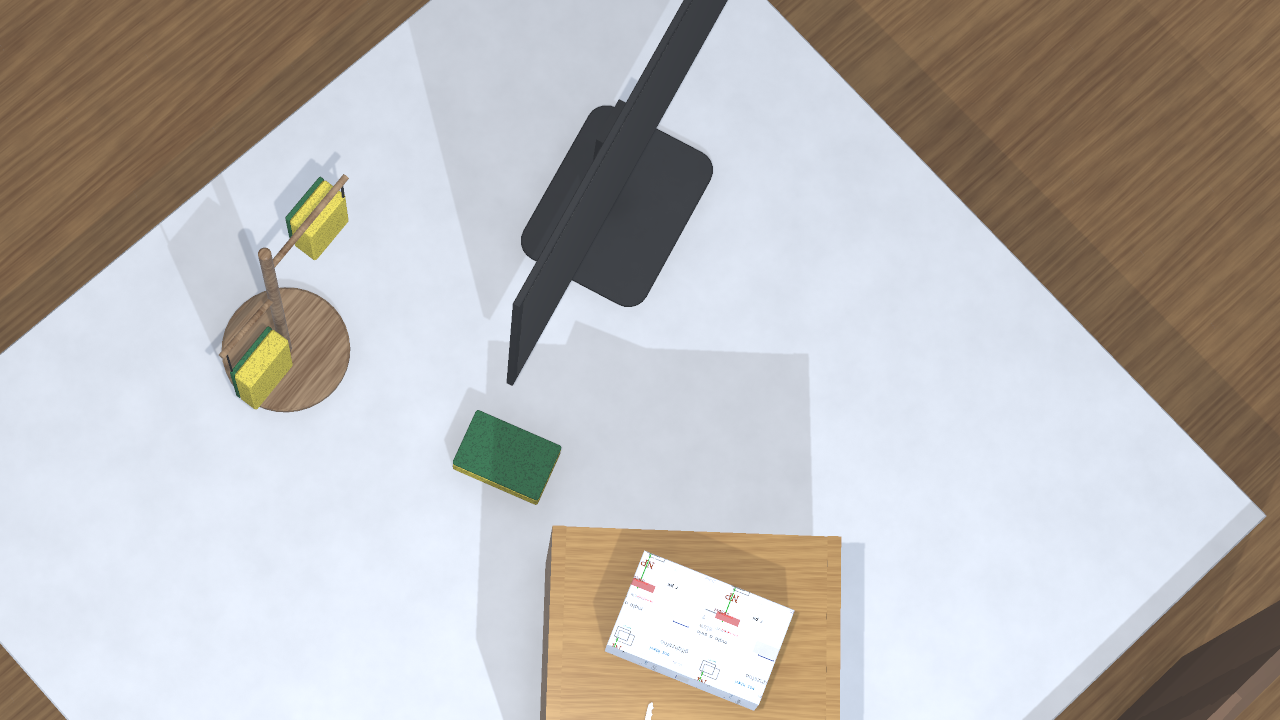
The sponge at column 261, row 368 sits 317 centimetres from the camera.
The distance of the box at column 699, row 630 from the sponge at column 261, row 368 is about 59 centimetres.
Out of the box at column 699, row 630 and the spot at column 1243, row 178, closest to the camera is the box at column 699, row 630.
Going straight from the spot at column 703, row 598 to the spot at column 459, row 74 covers 80 centimetres.
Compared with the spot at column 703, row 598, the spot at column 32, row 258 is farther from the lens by 107 centimetres.
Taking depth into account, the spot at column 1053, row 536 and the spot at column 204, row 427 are 102 centimetres apart.
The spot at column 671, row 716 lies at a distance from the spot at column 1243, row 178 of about 164 centimetres.
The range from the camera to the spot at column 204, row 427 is 332 centimetres.
